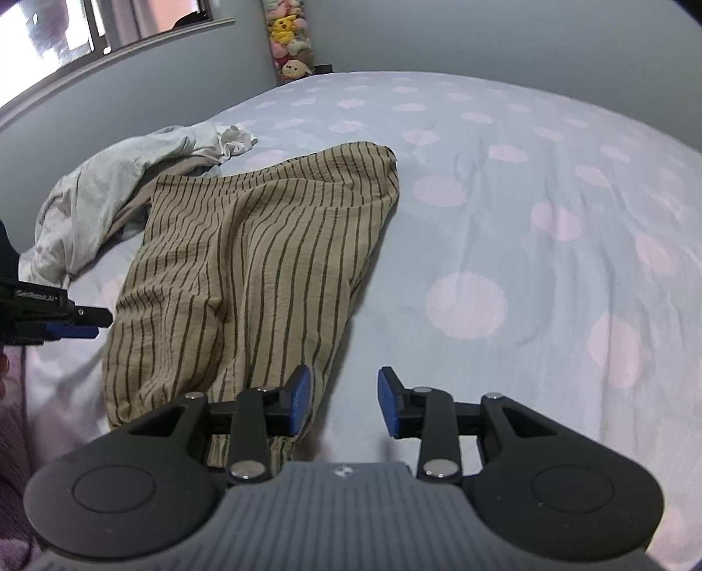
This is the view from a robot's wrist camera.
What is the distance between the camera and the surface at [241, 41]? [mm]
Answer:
about 1501 millimetres
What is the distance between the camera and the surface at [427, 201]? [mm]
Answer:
about 365 millimetres
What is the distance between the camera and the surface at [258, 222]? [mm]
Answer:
about 311 millimetres
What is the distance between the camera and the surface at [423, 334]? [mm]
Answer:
about 247 millimetres
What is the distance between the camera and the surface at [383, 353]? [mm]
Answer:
about 241 millimetres
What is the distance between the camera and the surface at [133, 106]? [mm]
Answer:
about 1163 millimetres
